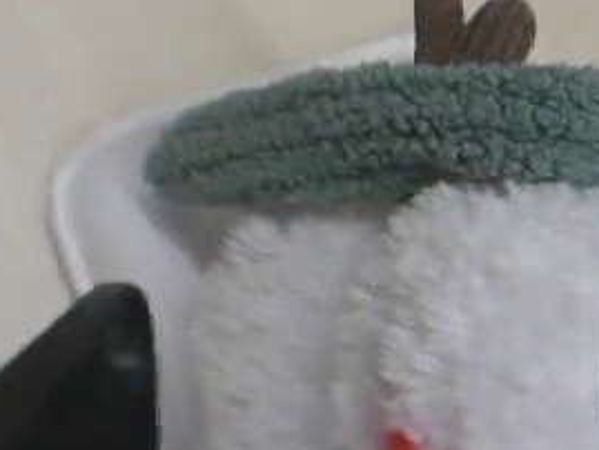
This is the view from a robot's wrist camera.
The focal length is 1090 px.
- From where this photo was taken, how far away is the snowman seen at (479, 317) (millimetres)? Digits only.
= 227
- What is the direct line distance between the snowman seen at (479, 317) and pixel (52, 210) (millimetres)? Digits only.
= 189
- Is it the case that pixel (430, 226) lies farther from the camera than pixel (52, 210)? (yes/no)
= no
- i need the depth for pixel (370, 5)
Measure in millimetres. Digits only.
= 427
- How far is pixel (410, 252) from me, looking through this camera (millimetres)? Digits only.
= 245
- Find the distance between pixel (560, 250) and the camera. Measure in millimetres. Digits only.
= 239
